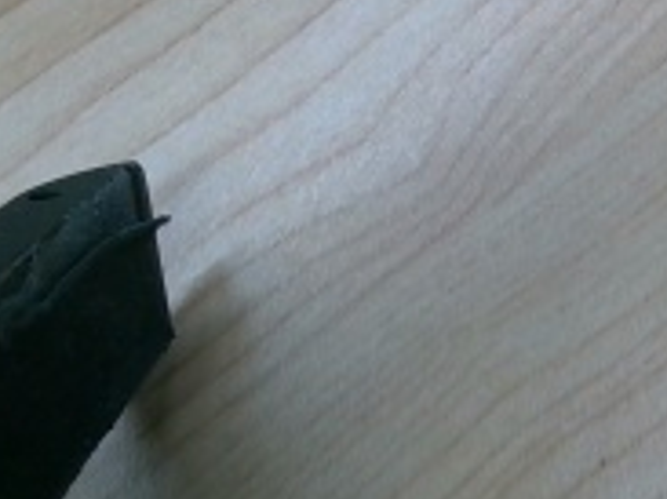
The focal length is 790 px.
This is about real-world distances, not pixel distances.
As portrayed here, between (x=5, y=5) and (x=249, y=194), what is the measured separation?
5.0 centimetres

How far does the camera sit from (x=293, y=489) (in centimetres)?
9.3

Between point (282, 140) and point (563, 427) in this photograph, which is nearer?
point (563, 427)

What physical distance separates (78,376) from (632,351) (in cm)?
5.9

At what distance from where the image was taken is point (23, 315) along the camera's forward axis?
0.068m

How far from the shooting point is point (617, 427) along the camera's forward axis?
8.8cm

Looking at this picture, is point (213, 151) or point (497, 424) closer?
point (497, 424)

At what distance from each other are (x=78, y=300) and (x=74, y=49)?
5.8 cm

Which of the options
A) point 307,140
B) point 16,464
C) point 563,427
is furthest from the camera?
point 307,140

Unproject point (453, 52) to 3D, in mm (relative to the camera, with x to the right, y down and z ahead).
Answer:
(17, -28, 109)

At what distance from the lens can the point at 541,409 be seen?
0.090m

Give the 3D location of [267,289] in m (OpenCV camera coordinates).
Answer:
(-0.008, 0.005, 0.102)

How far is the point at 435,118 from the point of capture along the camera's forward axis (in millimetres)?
107

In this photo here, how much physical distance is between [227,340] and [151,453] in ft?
0.050

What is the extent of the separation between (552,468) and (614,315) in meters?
0.020

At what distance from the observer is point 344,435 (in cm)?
9.3

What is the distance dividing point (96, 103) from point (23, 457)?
6.1 centimetres

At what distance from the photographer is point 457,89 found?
0.107m

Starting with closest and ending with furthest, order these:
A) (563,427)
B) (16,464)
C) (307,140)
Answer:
1. (16,464)
2. (563,427)
3. (307,140)

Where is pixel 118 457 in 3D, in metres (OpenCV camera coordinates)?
(-0.024, 0.024, 0.099)

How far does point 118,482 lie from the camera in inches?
3.85

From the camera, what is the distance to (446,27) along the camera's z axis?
4.37 inches
